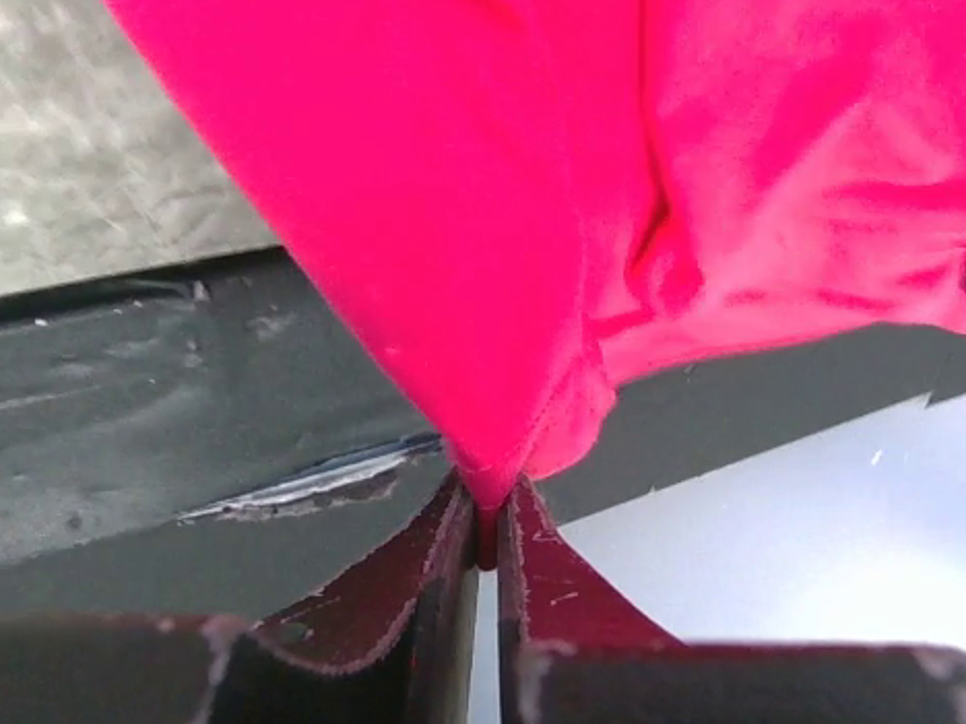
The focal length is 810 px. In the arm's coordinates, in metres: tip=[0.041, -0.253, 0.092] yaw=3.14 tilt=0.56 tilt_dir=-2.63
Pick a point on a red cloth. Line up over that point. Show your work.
Red cloth: at (576, 141)
Spot straight below the gripper: (352, 298)
Offset right in the image ≈ 0.056 m
Offset up in the image ≈ 0.036 m
Image right, in the arm's axes = (cos(yaw), sin(yaw)) = (cos(3.14), sin(3.14)) = (-1.000, 0.002)
Image up, in the arm's axes = (-sin(yaw), cos(yaw)) = (-0.002, -1.000)
Move = offset right × image right + offset up × image up = 0.056 × (-1.000, 0.002) + 0.036 × (-0.002, -1.000) = (-0.056, -0.036) m
New position = tip + move = (0.041, -0.253) + (-0.056, -0.036) = (-0.015, -0.289) m
Distance to move = √((-0.056)² + (-0.036)²) = 0.067 m
Lined up to begin with (within 0.02 m)? 0.067 ≥ 0.02, so no
